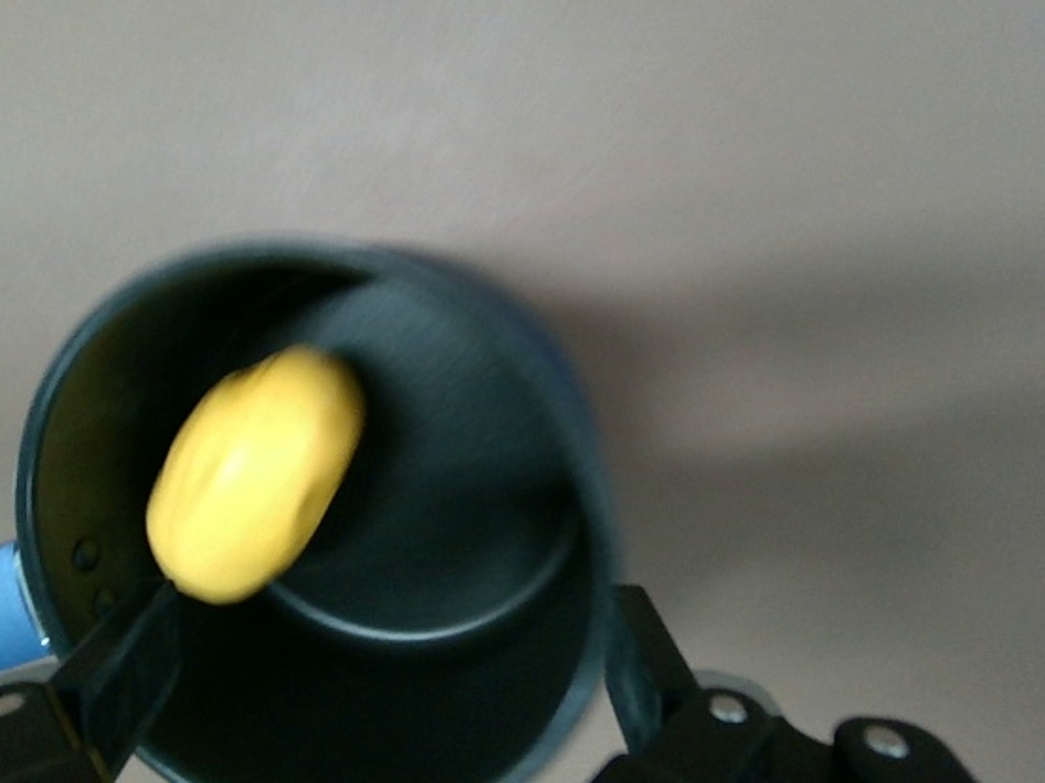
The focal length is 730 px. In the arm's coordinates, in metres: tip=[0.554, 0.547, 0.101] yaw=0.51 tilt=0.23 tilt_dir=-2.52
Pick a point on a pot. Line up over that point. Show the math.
Pot: pixel (442, 672)
Going straight down, the gripper lands at: (465, 482)
Gap right in the image ≈ -0.005 m
Gap up in the image ≈ -0.059 m
Image right, in the arm's axes = (cos(yaw), sin(yaw)) = (cos(0.51), sin(0.51)) = (0.873, 0.488)
Image up, in the arm's axes = (-sin(yaw), cos(yaw)) = (-0.488, 0.873)
Move = gap right × image right + gap up × image up = -0.005 × (0.873, 0.488) + (-0.059) × (-0.488, 0.873) = (0.024, -0.054) m
New position = tip + move = (0.554, 0.547) + (0.024, -0.054) = (0.578, 0.493) m
Length of the move = √(0.024² + (-0.054)²) = 0.059 m
Lined up to begin with (within 0.02 m)? 0.059 ≥ 0.02, so no
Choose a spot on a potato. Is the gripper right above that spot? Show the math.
Potato: pixel (255, 472)
Going straight down, the gripper lands at: (465, 482)
Gap right in the image ≈ -0.051 m
Gap up in the image ≈ 0.015 m
Image right, in the arm's axes = (cos(yaw), sin(yaw)) = (cos(0.51), sin(0.51)) = (0.873, 0.488)
Image up, in the arm's axes = (-sin(yaw), cos(yaw)) = (-0.488, 0.873)
Move = gap right × image right + gap up × image up = -0.051 × (0.873, 0.488) + 0.015 × (-0.488, 0.873) = (-0.052, -0.012) m
New position = tip + move = (0.554, 0.547) + (-0.052, -0.012) = (0.502, 0.535) m
Length of the move = √((-0.052)² + (-0.012)²) = 0.053 m
Lined up (within 0.02 m)? 0.053 ≥ 0.02, so no
